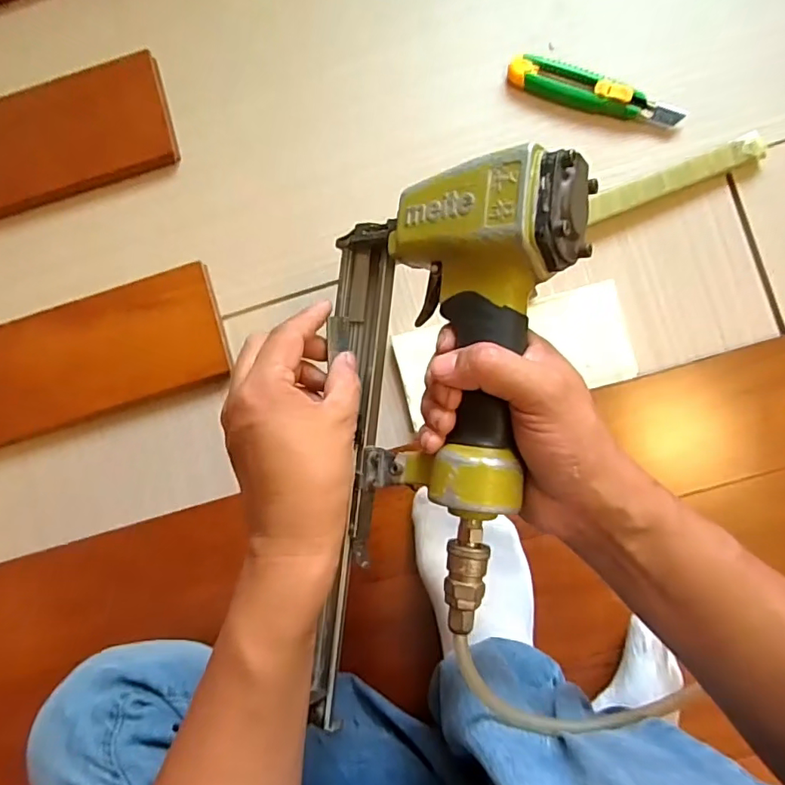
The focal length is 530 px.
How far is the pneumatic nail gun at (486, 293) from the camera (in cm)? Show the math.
Edge pixels: (575, 152), (321, 726)
Real size across the line of sight ~ 39.9 cm
Size in the image = sqrt((575 - 321)**2 + (726 - 152)**2) = 628 px
Distance = focal length * real size / size in the image = 530 * 39.9 / 628 = 33.7 cm
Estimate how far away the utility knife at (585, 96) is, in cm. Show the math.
Edge pixels: (507, 66), (681, 122)
Real size across the line of sight ~ 18.4 cm
Size in the image = sqrt((681 - 507)**2 + (122 - 66)**2) = 183 px
Distance = focal length * real size / size in the image = 530 * 18.4 / 183 = 53.3 cm
